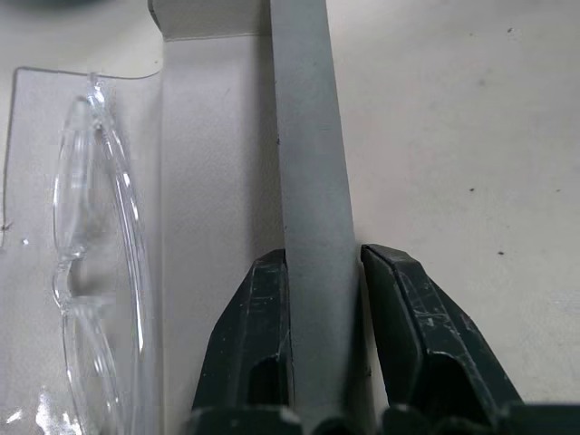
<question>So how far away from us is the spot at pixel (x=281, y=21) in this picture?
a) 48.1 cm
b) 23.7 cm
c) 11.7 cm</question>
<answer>c</answer>
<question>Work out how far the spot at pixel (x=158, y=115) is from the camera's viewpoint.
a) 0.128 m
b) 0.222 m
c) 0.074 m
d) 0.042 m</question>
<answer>a</answer>
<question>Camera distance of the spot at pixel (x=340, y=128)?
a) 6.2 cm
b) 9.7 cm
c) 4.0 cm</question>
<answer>b</answer>
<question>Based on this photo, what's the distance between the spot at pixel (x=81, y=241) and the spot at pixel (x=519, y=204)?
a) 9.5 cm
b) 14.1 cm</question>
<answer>b</answer>
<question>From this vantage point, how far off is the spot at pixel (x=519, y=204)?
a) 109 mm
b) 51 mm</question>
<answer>a</answer>
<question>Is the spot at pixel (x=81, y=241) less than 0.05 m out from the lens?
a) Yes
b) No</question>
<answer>b</answer>
